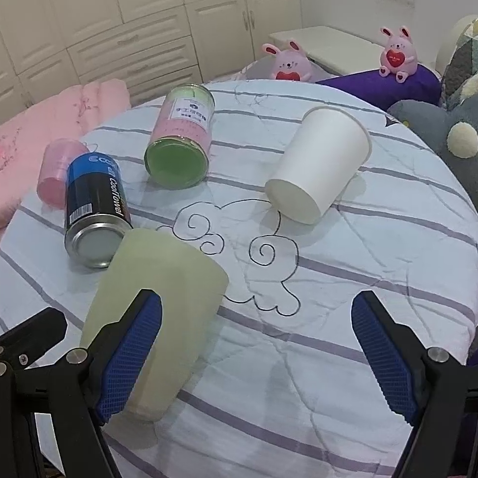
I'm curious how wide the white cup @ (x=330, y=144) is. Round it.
around 6 centimetres
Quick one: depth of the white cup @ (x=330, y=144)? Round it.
around 23 centimetres
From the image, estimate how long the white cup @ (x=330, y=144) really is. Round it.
around 10 centimetres
